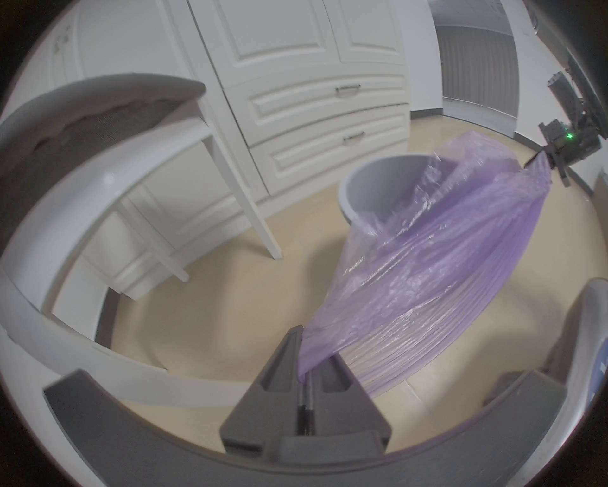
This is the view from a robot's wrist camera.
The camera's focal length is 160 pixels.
Which of point (162, 195) and point (222, 251) is at the front, depth-wise?
point (162, 195)

What's the camera depth reading for point (195, 376)? [centimeters]
29.2 cm

Give me the range from the camera to point (255, 122). [centimeters]
40.2 cm

I'd like to know which is nearer the camera: point (168, 264) or point (312, 196).
point (168, 264)

